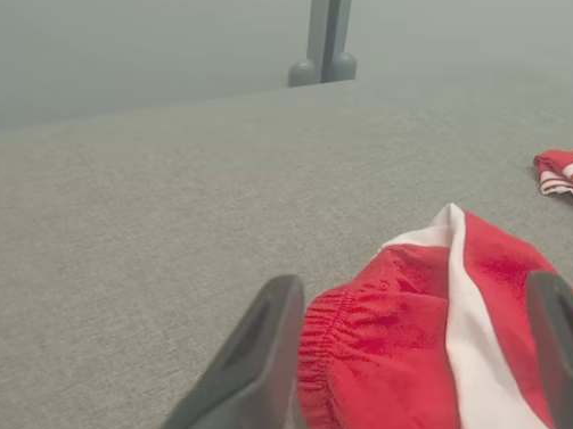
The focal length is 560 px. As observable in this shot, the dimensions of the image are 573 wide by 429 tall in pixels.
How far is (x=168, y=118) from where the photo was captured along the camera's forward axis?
0.415 meters

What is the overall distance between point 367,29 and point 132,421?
0.727m

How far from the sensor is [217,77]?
0.775m

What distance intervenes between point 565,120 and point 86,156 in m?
0.381

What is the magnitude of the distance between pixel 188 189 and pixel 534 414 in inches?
8.90

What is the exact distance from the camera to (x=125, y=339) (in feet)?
0.824

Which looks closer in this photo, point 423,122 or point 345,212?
point 345,212

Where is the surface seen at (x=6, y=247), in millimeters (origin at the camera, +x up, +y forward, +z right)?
(-16, 294, -127)

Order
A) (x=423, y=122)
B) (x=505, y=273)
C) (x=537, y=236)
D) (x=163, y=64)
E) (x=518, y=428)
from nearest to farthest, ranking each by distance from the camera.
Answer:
(x=518, y=428) → (x=505, y=273) → (x=537, y=236) → (x=423, y=122) → (x=163, y=64)

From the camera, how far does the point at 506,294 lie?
8.47 inches

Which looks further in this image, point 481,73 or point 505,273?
point 481,73

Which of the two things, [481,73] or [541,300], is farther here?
[481,73]

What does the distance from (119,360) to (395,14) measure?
0.732m

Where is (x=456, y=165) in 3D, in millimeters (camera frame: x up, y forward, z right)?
(34, 379, 116)

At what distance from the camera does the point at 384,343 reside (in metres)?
0.201

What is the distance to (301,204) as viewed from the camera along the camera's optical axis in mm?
331

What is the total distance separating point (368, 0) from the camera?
80.3 centimetres

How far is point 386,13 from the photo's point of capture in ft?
2.729

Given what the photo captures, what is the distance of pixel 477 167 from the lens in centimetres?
38.2

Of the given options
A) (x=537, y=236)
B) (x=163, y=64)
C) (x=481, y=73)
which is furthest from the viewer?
(x=163, y=64)

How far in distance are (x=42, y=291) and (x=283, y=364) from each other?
211mm

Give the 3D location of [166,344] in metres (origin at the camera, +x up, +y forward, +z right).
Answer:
(-0.055, 0.250, -0.049)

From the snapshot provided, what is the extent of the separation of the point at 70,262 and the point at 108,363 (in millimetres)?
65
